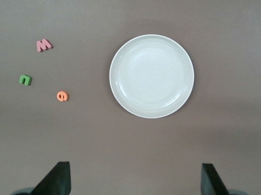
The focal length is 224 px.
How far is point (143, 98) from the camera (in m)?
0.55
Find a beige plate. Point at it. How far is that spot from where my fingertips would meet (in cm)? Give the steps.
Where the fingertips would meet: pixel (137, 168), depth ≈ 16.4 cm
Beige plate: pixel (152, 76), depth ≈ 54.2 cm
Forward = object depth − fingertip depth = 54.2 − 16.4 = 37.8 cm
Right of the fingertips ≈ 1.1 cm
Down from the fingertips ≈ -8.6 cm
Distance = √(forward² + right² + down²) = √(37.8² + 1.1² + (-8.6)²) = 38.8 cm
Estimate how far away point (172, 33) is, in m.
0.53
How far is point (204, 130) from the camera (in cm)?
56.7
